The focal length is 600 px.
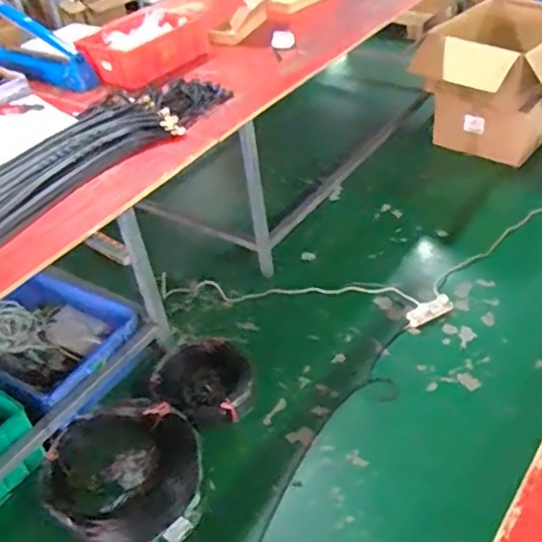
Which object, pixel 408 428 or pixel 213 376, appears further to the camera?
pixel 213 376

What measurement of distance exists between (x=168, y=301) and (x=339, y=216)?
2.536ft

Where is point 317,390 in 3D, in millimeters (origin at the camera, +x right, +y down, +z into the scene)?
(154, 379, 1935)

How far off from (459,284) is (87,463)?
1.40 m

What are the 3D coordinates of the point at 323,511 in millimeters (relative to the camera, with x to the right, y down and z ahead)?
(143, 632, 1606)

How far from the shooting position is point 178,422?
181.3 centimetres

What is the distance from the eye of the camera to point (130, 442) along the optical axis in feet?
5.89

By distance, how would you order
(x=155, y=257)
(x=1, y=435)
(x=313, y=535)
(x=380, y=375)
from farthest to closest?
(x=155, y=257) > (x=380, y=375) > (x=1, y=435) > (x=313, y=535)

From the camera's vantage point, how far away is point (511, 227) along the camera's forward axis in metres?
2.48

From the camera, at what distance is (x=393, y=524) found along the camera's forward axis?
4.982 ft

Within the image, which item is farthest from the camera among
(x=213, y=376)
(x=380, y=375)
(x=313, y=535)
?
(x=213, y=376)

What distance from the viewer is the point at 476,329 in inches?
80.00

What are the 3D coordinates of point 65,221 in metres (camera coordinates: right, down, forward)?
(-0.516, -0.129, 1.542)

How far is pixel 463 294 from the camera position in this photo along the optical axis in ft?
7.14

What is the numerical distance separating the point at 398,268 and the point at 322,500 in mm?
977

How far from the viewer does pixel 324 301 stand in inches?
86.92

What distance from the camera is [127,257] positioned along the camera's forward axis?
94.46 inches

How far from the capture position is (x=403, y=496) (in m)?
1.58

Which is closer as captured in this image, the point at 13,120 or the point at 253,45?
the point at 13,120

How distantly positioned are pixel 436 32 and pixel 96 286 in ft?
6.11

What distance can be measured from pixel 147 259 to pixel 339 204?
0.84 metres

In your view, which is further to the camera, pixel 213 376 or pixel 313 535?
pixel 213 376

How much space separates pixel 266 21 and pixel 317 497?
5.793 ft
